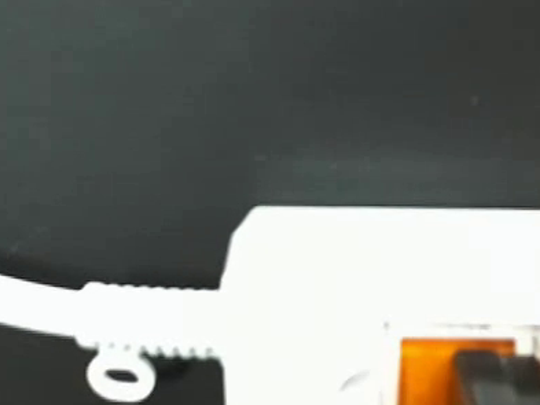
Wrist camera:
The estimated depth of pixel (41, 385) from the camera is 0.22 meters.
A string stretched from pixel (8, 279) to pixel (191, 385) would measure 0.04 meters.
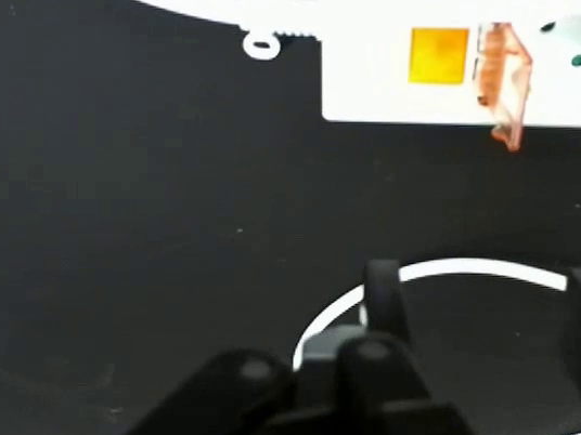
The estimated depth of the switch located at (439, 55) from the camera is 0.27 meters.
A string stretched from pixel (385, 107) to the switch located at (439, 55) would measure 0.03 meters.
